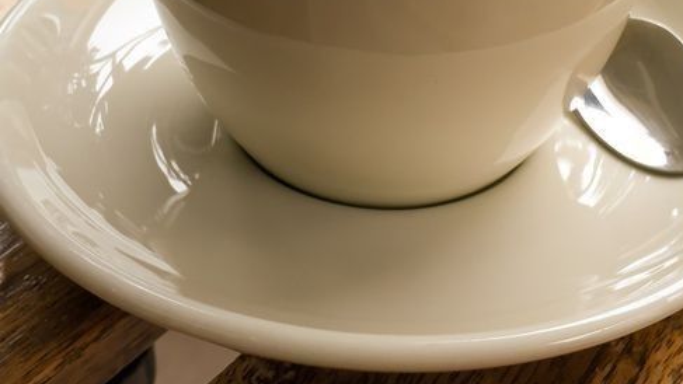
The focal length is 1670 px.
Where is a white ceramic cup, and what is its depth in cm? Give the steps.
Location: (387, 18)
Opposite edges: (160, 14), (624, 23)
Size in the image = sqrt((624 - 160)^2 + (23 - 14)^2) = 464 px
Physical size: about 8.3 cm
Depth = focal length * physical size / size in the image = 1670 * 8.3 / 464 = 29.9 cm
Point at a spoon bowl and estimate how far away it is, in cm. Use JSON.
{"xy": [652, 103], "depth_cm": 34.0}
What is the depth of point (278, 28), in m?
0.29
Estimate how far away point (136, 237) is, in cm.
29.3
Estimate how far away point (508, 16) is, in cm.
29.4
